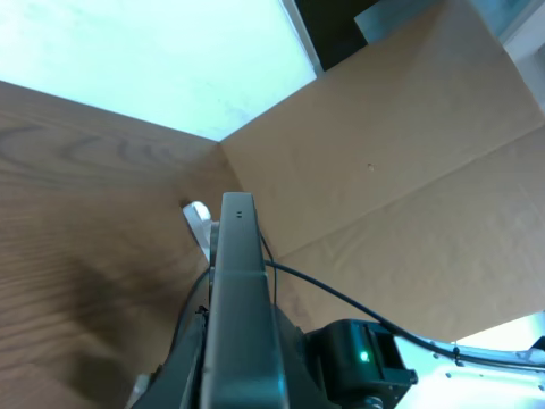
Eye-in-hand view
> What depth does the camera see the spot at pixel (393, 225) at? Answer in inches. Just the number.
40.9
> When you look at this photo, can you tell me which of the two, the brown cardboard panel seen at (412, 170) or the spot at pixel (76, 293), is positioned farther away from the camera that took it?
brown cardboard panel seen at (412, 170)
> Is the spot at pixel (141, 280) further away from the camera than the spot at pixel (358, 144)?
no
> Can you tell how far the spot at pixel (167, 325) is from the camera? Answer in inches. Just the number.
20.7
